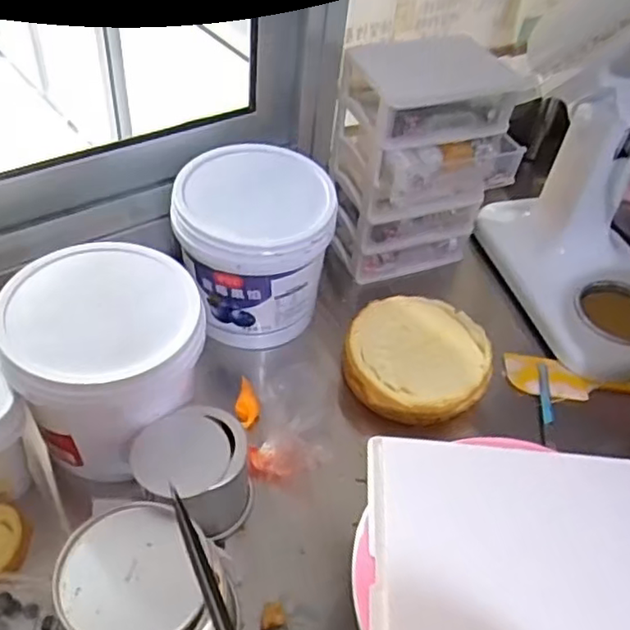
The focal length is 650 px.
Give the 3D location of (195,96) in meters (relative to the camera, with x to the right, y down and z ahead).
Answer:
(-0.359, -0.658, 1.961)

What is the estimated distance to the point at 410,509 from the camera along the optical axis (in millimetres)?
612

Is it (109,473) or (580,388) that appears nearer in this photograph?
(109,473)

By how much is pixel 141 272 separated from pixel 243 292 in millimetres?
162

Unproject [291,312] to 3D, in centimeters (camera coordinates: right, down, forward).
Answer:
(-3.0, -0.4, 83.1)

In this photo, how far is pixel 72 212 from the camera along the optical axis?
0.882 metres

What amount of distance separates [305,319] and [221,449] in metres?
0.277

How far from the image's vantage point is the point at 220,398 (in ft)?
2.940

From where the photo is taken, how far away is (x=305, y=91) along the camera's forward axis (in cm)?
88.5

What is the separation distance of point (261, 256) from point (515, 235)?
44.3 centimetres

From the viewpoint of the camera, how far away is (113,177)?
0.894 m

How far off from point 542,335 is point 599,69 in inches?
14.12

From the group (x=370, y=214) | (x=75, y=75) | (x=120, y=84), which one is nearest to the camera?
(x=370, y=214)

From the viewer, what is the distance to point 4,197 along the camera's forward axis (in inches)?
32.54

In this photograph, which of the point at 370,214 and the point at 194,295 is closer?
the point at 194,295

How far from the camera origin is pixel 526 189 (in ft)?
4.166

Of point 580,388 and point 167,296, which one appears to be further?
point 580,388

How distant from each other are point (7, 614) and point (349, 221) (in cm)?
64.4

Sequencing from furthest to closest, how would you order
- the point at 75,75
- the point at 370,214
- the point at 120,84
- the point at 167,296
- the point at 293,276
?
1. the point at 75,75
2. the point at 120,84
3. the point at 370,214
4. the point at 293,276
5. the point at 167,296

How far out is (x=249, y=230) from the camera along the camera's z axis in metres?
0.764

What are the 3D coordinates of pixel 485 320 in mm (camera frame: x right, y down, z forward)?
(268, 8, 1027)

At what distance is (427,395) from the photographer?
781 mm

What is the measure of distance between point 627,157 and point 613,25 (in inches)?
7.10
